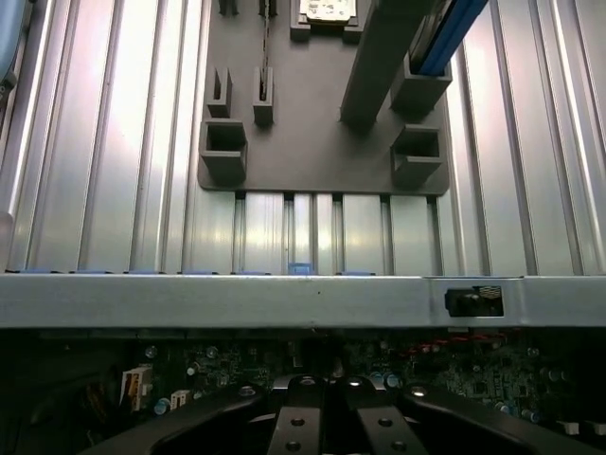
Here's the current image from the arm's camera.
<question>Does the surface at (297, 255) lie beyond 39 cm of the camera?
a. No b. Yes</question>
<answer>a.</answer>
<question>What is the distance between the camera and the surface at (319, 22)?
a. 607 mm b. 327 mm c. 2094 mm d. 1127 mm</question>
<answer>b.</answer>
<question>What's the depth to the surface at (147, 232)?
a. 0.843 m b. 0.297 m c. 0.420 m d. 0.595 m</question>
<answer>b.</answer>
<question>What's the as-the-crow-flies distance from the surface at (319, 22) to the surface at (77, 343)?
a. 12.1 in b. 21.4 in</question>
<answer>a.</answer>
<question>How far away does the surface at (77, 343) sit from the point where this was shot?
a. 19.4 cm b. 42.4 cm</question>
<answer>a.</answer>
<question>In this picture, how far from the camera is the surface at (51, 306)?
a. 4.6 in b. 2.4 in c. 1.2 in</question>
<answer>a.</answer>
